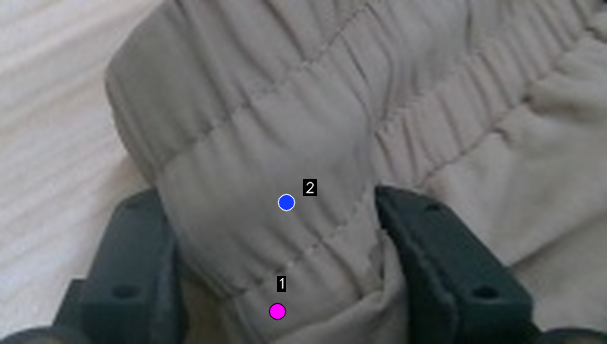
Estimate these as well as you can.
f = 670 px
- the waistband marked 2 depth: 9 centimetres
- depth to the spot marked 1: 9 centimetres
